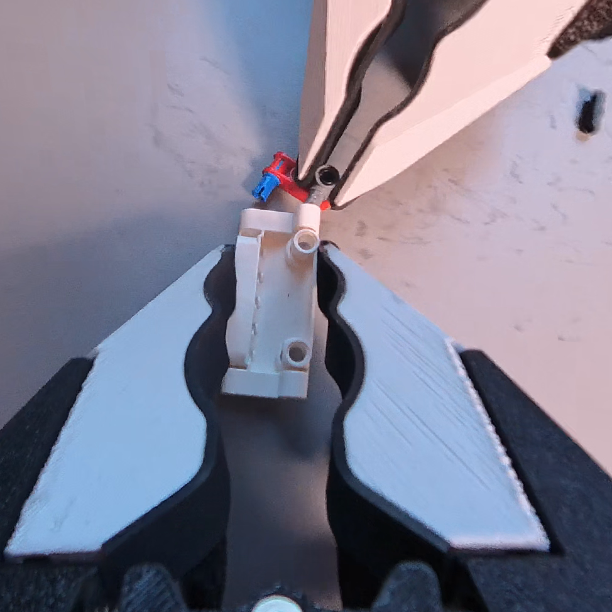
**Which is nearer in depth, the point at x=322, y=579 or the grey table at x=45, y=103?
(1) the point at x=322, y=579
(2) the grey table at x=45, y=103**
(1)

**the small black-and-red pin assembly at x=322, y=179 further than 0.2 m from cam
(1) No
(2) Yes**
(1)

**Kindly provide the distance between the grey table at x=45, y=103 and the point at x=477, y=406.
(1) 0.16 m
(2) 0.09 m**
(1)

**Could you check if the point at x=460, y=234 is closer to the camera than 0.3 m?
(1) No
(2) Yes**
(2)

